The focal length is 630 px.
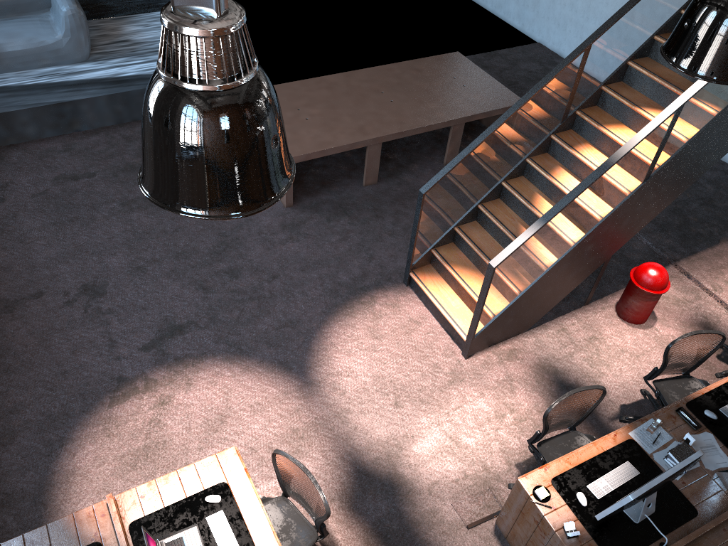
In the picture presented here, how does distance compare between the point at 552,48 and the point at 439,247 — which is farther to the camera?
the point at 552,48

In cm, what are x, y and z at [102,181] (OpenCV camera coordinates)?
(-328, -115, 790)

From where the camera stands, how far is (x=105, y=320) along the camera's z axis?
6.31m

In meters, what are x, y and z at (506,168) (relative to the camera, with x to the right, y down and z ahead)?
(1.48, -1.09, 6.56)

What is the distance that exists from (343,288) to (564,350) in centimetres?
241

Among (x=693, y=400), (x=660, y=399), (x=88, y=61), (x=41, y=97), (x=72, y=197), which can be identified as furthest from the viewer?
(x=88, y=61)

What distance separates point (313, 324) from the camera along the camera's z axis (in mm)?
6492

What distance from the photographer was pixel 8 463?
5.17 meters

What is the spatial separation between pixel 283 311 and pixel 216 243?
1.31 meters

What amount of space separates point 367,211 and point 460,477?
364 cm

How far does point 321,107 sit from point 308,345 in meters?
3.44

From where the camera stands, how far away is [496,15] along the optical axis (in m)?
12.8

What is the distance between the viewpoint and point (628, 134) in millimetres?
6235

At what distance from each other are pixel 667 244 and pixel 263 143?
7.47m

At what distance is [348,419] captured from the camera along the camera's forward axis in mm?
5716

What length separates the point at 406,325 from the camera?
659 centimetres

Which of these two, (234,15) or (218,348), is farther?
(218,348)

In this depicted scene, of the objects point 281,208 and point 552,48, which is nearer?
point 281,208

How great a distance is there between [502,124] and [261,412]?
3.51m

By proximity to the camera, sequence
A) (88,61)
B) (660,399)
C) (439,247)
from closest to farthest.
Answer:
(660,399) → (439,247) → (88,61)

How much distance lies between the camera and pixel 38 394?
565 cm

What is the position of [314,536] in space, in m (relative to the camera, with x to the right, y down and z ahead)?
(-0.35, 1.87, 4.47)

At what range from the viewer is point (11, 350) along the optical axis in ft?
19.6
